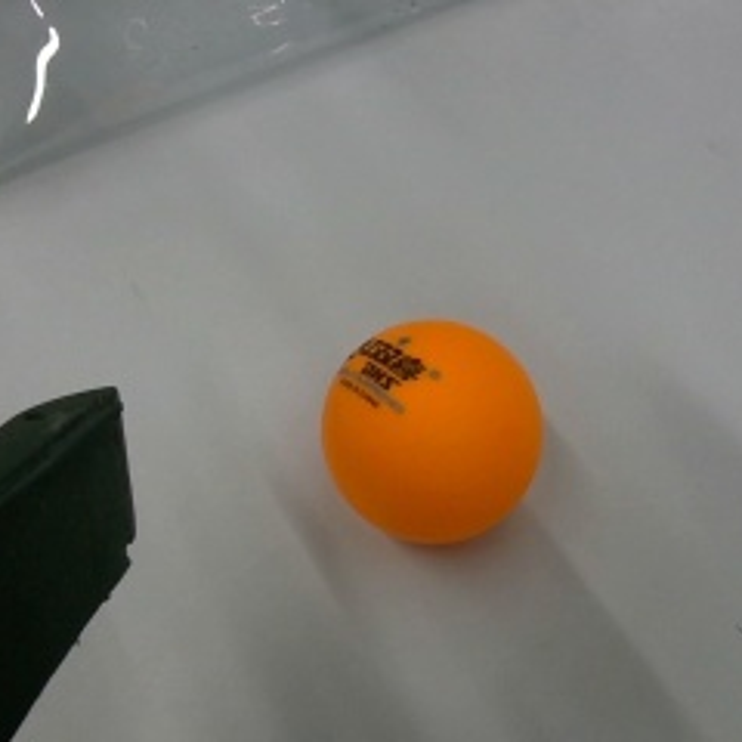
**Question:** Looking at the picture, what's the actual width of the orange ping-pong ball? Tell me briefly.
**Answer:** Looks like 3.7 centimeters.

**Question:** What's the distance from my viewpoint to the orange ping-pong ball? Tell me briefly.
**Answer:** 10.3 centimeters.

